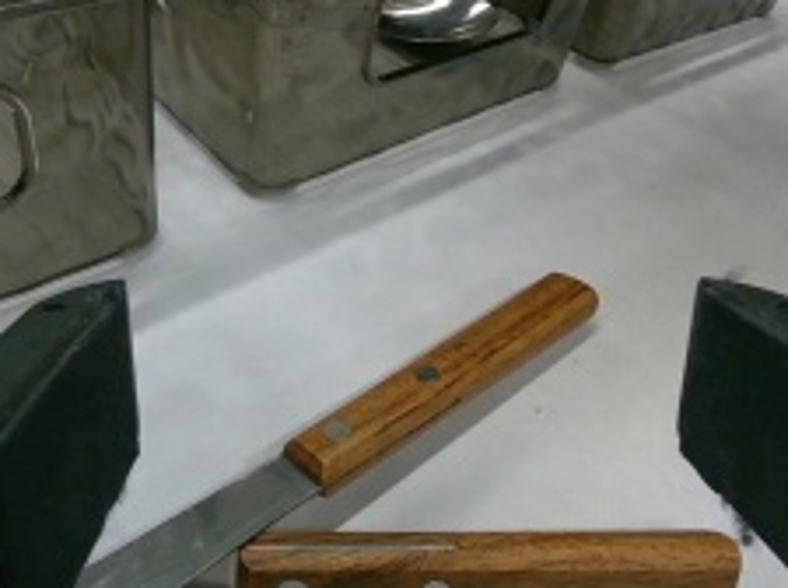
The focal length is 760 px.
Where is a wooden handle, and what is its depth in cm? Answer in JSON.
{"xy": [362, 432], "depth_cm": 15.9}
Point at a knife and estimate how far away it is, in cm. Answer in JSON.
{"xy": [124, 582], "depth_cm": 13.2}
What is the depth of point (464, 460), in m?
0.17
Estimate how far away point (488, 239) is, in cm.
23.2
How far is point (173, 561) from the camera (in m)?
0.14
